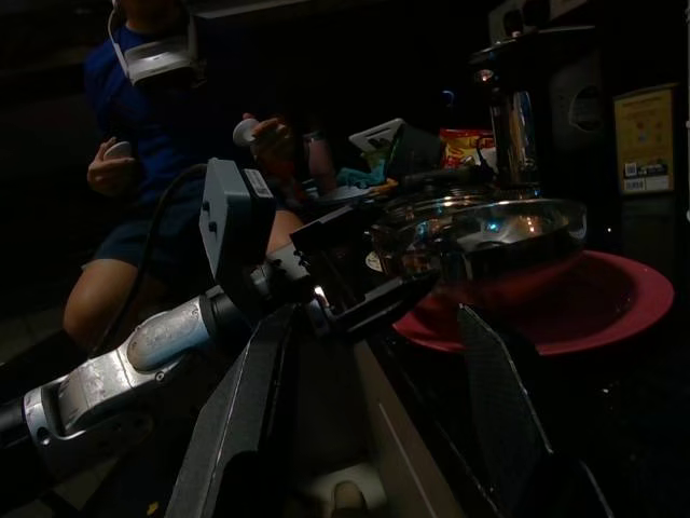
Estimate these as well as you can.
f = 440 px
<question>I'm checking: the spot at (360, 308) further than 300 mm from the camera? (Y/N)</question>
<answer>N</answer>
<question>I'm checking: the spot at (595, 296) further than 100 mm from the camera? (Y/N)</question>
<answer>Y</answer>
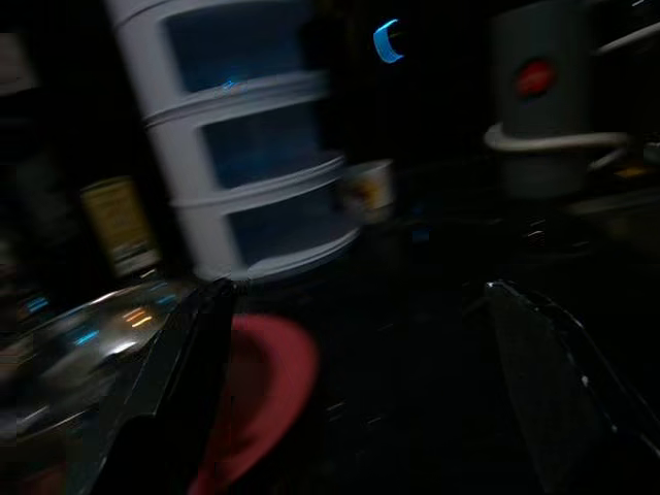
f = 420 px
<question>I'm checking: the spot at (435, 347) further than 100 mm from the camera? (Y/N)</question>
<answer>Y</answer>
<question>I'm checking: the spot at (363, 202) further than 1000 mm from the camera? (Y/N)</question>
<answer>N</answer>
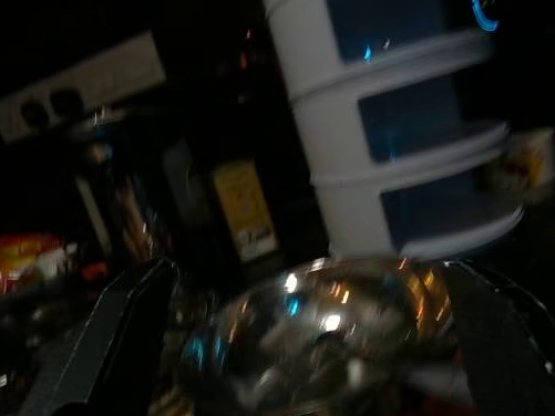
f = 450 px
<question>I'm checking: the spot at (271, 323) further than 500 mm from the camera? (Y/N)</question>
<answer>N</answer>
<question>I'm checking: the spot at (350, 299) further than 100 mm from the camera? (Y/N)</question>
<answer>Y</answer>
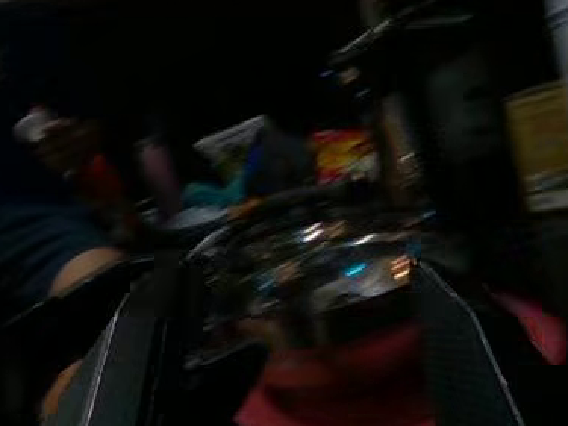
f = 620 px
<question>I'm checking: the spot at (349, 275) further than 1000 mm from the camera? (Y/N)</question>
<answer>N</answer>
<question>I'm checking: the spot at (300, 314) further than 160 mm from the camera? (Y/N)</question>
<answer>Y</answer>
